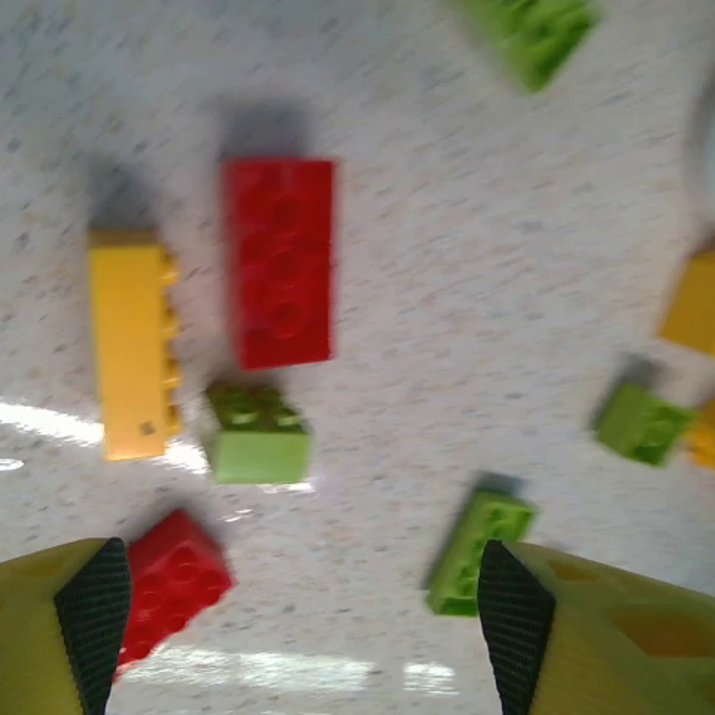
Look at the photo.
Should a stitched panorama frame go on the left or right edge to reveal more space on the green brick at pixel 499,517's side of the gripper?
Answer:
right
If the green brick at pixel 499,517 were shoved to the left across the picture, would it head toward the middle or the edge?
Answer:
the middle
